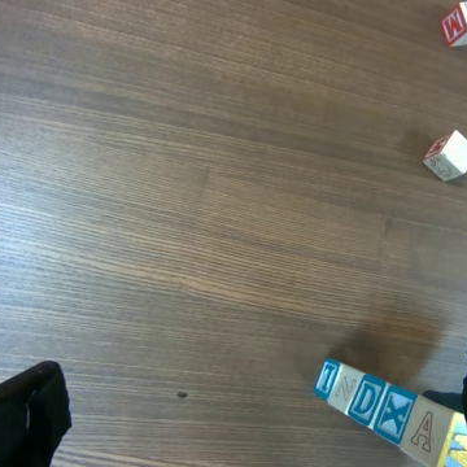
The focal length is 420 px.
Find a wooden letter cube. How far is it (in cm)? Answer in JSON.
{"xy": [452, 153], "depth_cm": 37.2}
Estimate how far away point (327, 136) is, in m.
0.375
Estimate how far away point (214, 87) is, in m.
0.353
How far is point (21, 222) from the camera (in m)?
0.300
